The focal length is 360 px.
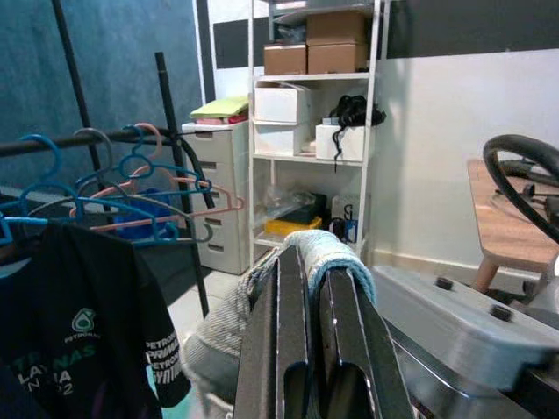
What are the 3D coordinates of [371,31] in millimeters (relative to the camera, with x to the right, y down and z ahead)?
(383, -745, 1467)

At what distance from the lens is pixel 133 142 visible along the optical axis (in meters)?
0.639

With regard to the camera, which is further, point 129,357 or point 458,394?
point 129,357

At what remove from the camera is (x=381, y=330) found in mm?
75

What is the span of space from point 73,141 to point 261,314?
1.827 ft

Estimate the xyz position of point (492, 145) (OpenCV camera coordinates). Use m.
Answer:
(0.092, -0.028, 0.151)

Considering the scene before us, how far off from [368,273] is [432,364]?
1.84 inches

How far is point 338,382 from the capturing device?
67 mm

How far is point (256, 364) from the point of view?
66 millimetres

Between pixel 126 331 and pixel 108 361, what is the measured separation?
66mm

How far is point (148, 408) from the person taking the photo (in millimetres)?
592

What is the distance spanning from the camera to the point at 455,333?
0.107m

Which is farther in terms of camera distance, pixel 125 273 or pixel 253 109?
pixel 253 109

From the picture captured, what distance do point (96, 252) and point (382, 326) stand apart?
0.499 m

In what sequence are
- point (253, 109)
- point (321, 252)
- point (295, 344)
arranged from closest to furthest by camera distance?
point (295, 344) → point (321, 252) → point (253, 109)

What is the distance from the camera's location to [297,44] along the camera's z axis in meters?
1.544

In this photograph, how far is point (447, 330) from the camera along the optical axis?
0.108 metres

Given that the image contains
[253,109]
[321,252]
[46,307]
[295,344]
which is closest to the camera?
[295,344]

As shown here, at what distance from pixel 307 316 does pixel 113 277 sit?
505 millimetres

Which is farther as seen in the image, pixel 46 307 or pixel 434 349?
pixel 46 307

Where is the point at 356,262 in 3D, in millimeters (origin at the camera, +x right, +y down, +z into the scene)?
(19, 13, 89)

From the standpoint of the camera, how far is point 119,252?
50.2 centimetres

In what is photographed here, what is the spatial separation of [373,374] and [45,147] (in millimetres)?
567
